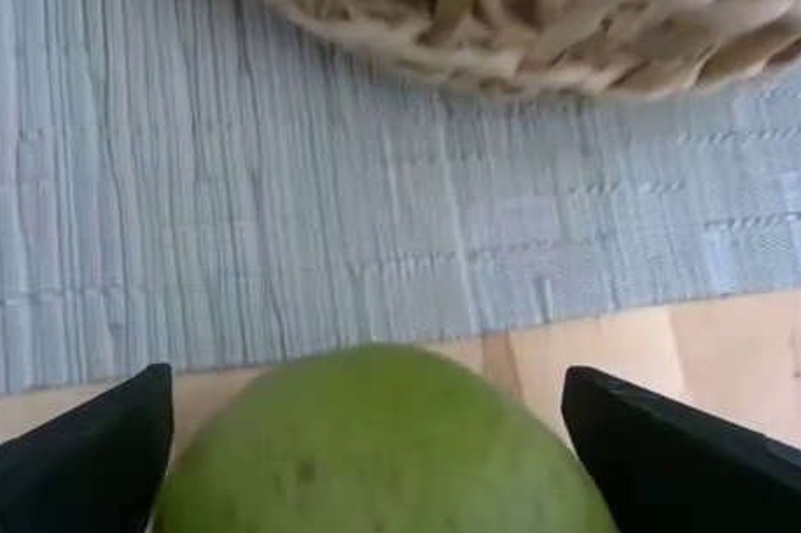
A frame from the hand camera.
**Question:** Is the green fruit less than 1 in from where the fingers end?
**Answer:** No

